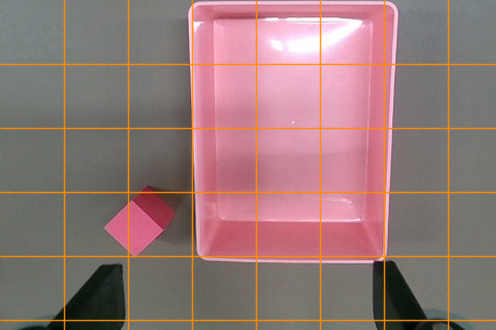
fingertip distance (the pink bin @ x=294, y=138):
445 mm.
